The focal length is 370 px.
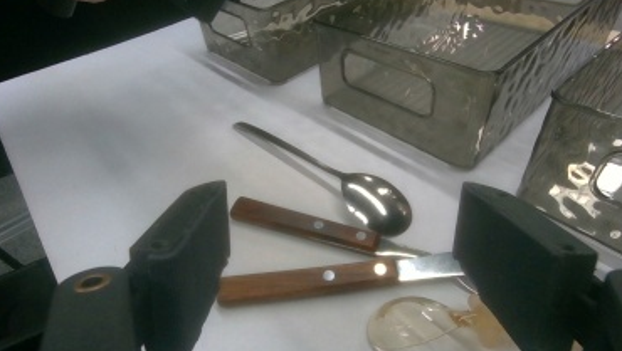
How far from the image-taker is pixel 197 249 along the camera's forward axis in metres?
0.075

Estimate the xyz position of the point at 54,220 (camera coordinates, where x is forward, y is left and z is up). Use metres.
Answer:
(0.261, 0.185, -0.033)

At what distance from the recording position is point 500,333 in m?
0.165

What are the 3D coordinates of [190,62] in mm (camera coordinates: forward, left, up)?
(431, 142, 133)

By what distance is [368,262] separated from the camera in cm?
19.7

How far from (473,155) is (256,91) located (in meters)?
0.217

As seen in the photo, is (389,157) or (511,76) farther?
(389,157)

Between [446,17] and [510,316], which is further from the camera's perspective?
[446,17]

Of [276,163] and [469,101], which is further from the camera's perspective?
[276,163]

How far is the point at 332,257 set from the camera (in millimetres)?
215

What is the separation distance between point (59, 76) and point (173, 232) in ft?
1.556

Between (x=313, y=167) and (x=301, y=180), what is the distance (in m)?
0.016

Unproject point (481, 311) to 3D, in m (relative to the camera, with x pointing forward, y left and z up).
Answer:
(0.171, -0.080, -0.064)

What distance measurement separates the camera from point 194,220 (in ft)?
0.251

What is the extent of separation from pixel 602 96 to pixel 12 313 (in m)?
0.481

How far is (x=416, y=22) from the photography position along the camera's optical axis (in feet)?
1.270

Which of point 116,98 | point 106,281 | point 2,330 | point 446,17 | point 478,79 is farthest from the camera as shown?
point 446,17

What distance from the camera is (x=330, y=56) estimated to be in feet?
0.975

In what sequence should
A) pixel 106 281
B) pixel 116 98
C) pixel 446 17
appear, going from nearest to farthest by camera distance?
pixel 106 281, pixel 116 98, pixel 446 17

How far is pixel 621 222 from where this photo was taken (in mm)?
188

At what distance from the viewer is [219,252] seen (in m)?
0.091

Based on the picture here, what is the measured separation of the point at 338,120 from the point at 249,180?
98mm

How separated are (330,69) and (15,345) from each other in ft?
1.033
